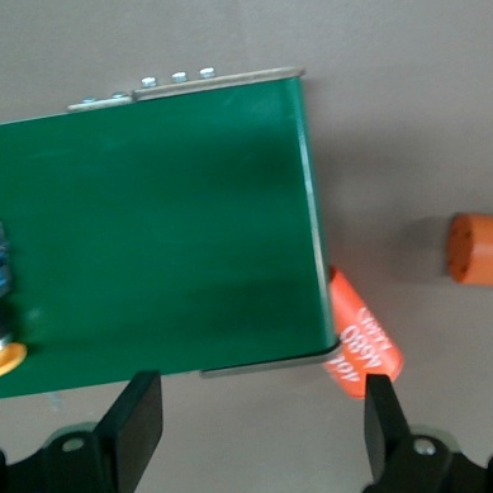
Quick one: fingertip distance to the orange cylinder located at 365,350? A rough figure will do.
approx. 159 mm

